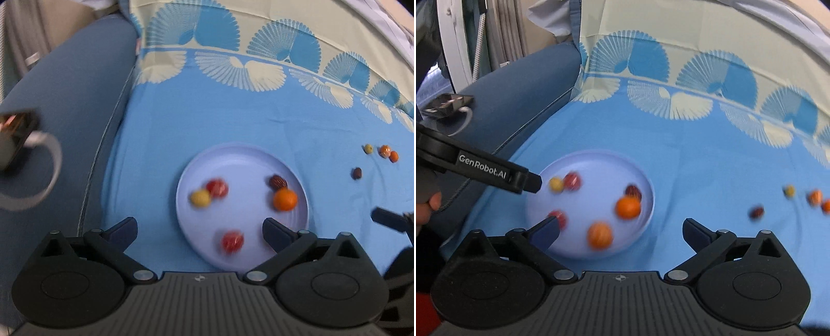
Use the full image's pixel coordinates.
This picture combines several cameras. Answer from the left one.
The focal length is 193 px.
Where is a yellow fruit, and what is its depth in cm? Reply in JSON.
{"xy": [199, 197], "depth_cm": 26.1}
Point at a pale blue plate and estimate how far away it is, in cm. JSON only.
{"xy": [243, 168], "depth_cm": 30.8}
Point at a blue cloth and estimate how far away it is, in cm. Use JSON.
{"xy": [233, 124], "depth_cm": 37.7}
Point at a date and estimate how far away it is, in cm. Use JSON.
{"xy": [357, 173], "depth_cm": 32.2}
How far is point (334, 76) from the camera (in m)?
0.53
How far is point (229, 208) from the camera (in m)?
0.27
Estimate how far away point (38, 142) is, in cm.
12.7
